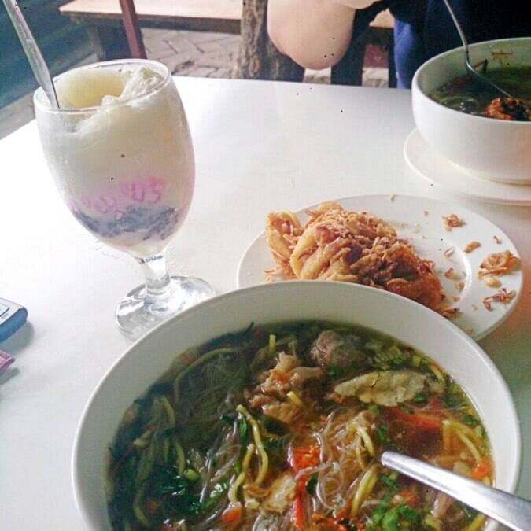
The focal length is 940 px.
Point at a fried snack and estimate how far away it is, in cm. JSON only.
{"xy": [351, 252], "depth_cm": 52.2}
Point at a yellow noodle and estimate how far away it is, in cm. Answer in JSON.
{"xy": [258, 444], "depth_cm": 43.4}
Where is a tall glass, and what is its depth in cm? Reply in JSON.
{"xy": [126, 175], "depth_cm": 49.0}
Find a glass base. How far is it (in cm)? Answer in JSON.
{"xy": [160, 307], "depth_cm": 55.1}
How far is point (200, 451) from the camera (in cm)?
43.8
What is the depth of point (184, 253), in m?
0.602
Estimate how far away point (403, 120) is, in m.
0.736
